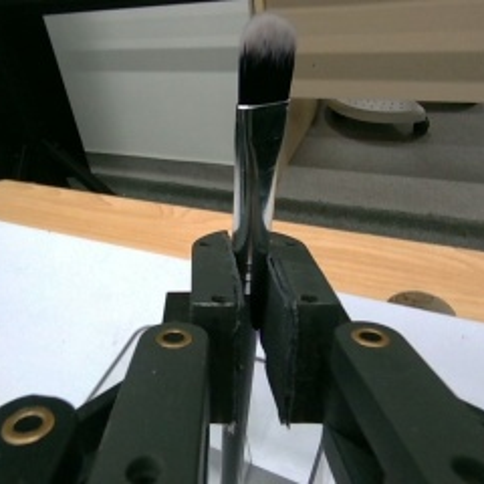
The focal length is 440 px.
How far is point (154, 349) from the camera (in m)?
0.067
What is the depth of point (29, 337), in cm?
33.8
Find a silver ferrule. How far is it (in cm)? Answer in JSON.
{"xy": [259, 134], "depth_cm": 8.3}
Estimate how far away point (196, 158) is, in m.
1.633
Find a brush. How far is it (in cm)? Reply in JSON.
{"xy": [269, 39], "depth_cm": 7.5}
